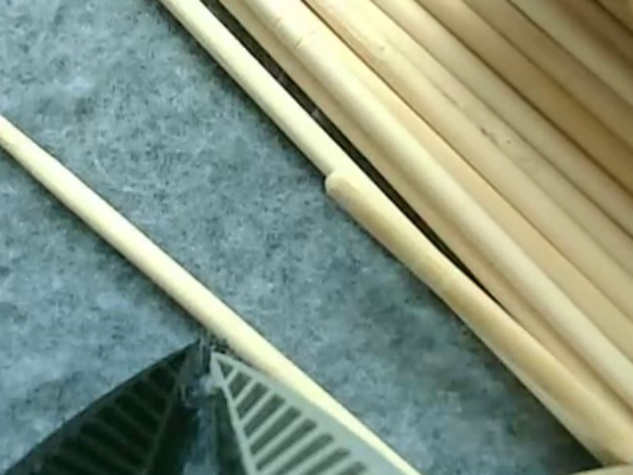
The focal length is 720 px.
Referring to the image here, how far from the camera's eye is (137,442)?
0.100 meters

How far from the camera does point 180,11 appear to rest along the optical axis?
0.454 ft

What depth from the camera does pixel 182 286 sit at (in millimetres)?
132

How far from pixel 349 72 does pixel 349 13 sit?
1.2cm

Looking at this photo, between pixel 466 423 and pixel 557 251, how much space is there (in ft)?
0.117

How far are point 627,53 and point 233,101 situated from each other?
72 mm

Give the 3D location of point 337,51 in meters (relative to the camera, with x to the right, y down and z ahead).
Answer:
(0.004, -0.035, 0.138)

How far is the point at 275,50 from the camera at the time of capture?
13.9cm

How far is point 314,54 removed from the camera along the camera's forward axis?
0.450 ft

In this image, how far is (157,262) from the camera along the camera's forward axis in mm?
132

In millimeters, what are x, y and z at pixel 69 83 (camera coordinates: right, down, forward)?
(-49, -31, 139)

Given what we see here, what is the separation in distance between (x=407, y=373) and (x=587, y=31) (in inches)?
2.77

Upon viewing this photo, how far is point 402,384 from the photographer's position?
135 mm

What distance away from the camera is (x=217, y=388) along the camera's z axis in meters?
0.117
